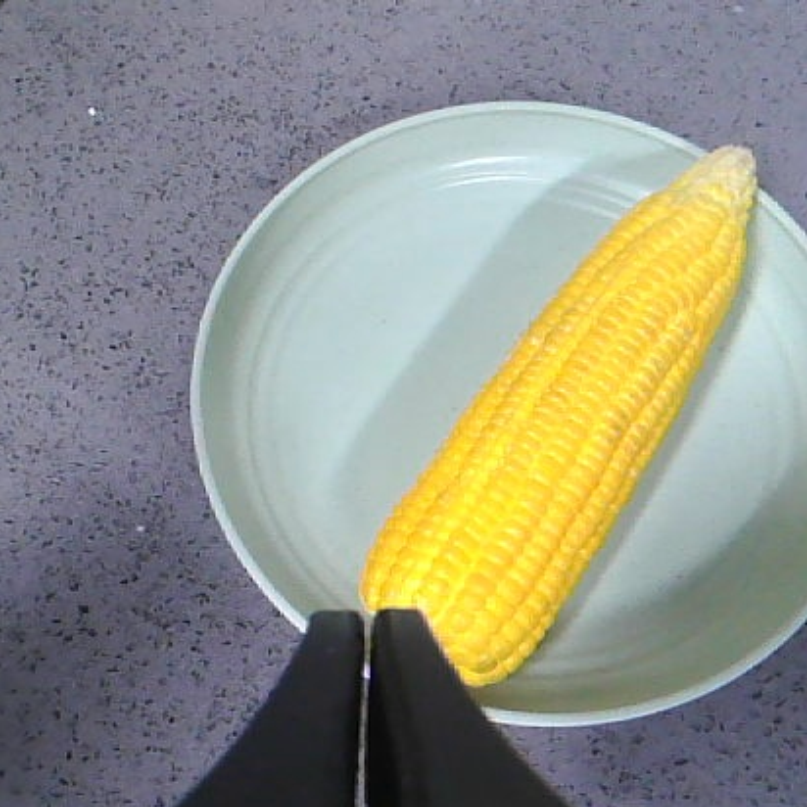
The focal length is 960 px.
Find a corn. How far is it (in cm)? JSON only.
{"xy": [490, 543], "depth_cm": 24.2}
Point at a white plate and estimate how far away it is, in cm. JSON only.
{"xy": [377, 292], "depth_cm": 31.5}
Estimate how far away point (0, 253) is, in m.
0.331
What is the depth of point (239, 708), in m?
0.274
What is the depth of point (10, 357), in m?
0.317
